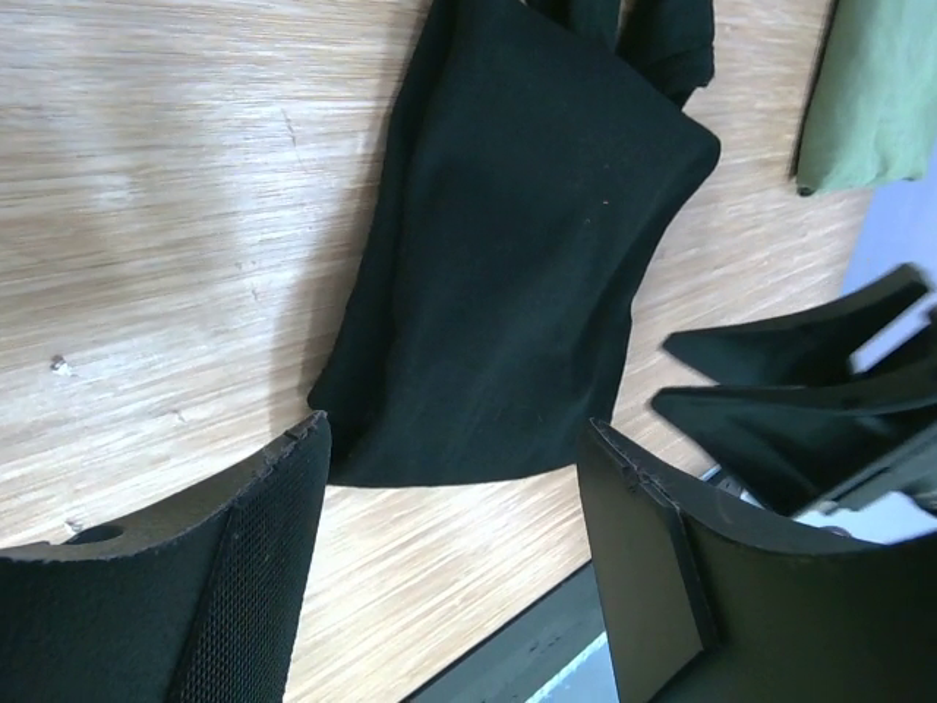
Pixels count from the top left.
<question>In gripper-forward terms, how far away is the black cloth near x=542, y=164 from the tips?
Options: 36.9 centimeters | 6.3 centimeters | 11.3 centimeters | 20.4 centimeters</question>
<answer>11.3 centimeters</answer>
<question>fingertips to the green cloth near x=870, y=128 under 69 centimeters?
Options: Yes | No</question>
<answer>Yes</answer>
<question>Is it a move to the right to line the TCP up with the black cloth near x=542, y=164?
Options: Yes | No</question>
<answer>Yes</answer>
